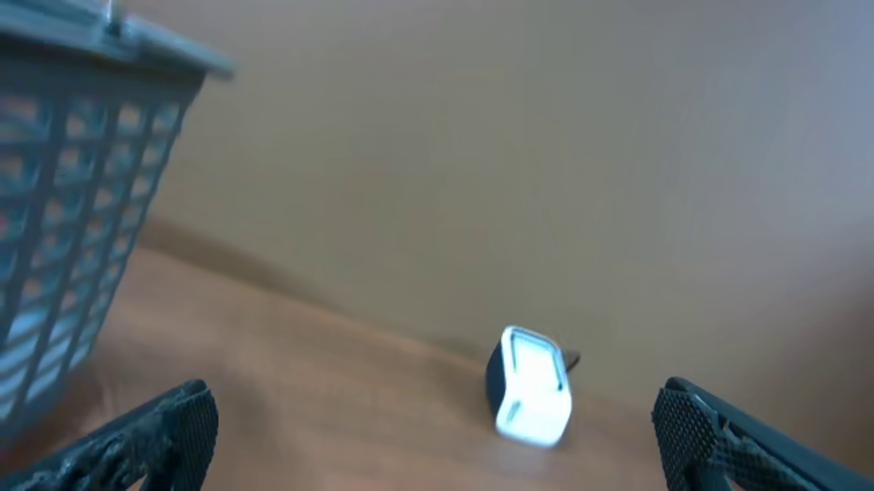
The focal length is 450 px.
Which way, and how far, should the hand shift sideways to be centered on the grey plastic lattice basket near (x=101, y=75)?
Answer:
14.2 centimetres left.
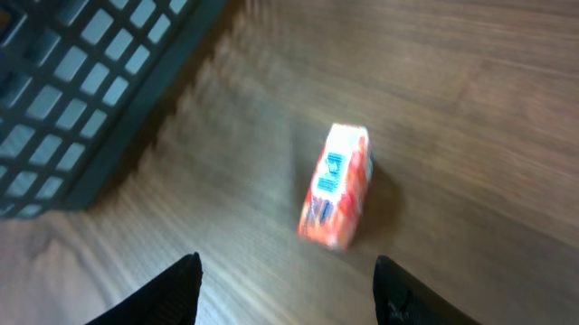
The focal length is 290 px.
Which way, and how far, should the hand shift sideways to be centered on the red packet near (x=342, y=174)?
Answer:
3.2 centimetres right.
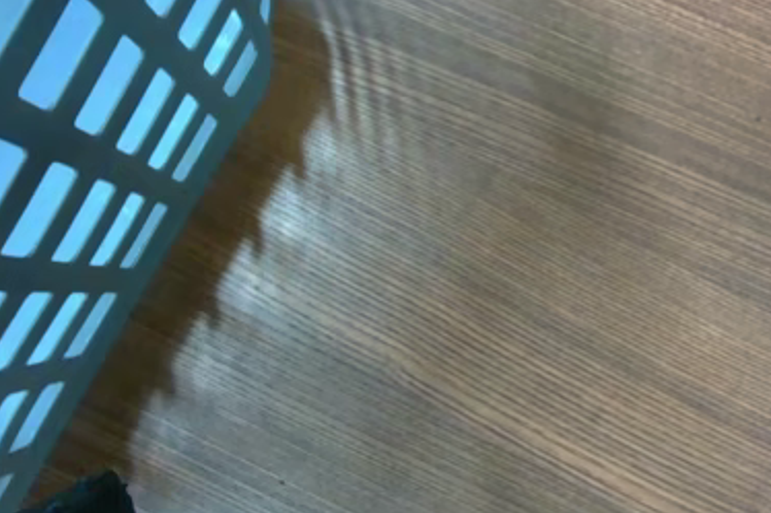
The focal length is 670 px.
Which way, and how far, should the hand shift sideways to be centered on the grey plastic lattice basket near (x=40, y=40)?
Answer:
9.0 centimetres left.
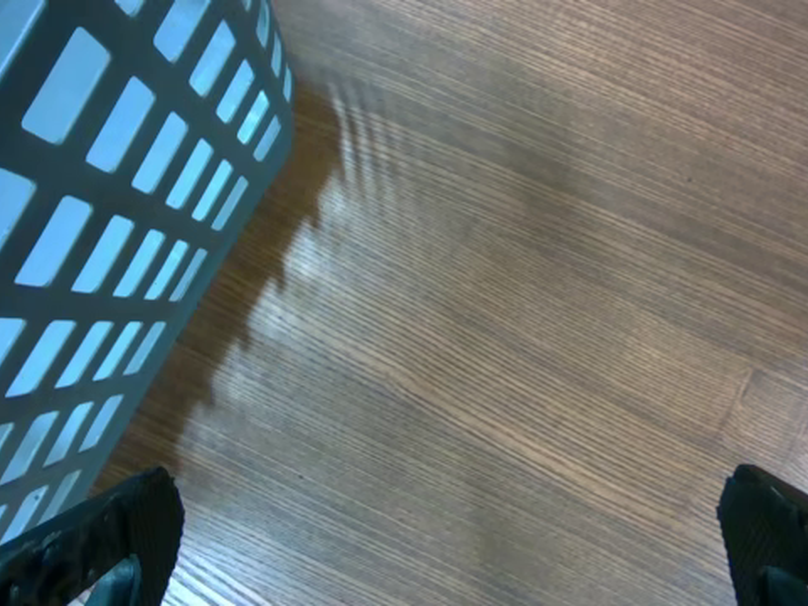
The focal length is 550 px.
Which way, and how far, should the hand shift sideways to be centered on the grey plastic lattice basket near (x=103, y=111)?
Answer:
9.0 centimetres left.
